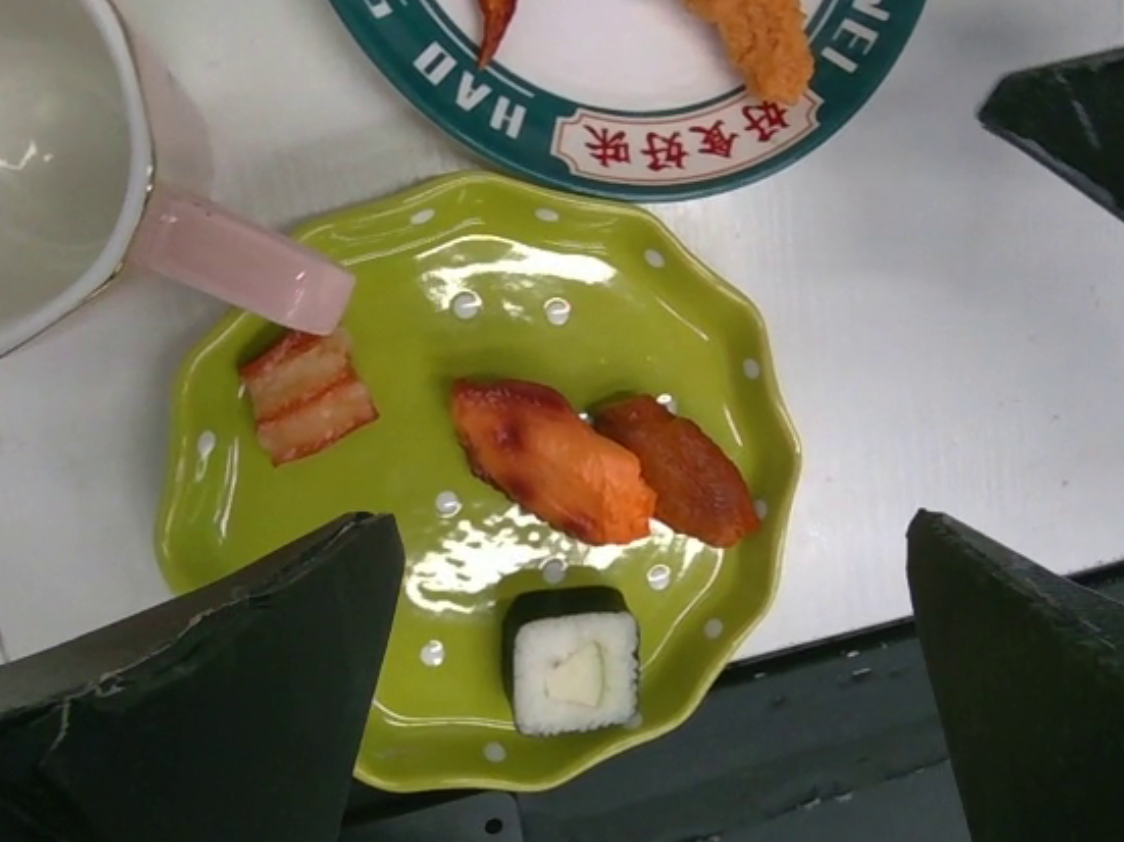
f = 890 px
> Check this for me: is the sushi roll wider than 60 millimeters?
Nope
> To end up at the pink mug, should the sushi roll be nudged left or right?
left
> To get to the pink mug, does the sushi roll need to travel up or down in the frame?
up
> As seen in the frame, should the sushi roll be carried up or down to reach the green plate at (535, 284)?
up
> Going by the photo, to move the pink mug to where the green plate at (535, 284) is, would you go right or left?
right
